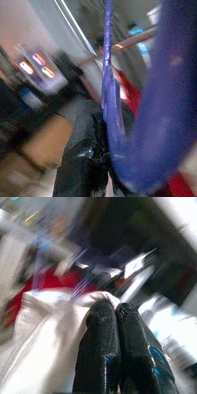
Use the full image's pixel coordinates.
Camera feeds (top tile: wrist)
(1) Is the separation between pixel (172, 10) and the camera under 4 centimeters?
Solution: No
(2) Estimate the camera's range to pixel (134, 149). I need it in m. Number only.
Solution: 0.067
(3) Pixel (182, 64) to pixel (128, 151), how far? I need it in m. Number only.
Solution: 0.039
